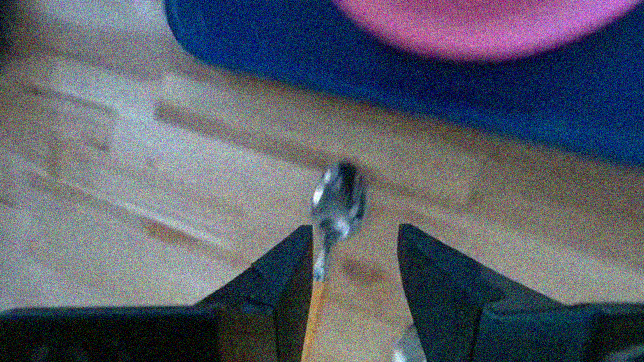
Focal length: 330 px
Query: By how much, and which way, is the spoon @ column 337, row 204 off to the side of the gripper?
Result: left: 0.4 cm
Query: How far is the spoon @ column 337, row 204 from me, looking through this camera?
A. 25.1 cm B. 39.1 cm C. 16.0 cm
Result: A. 25.1 cm
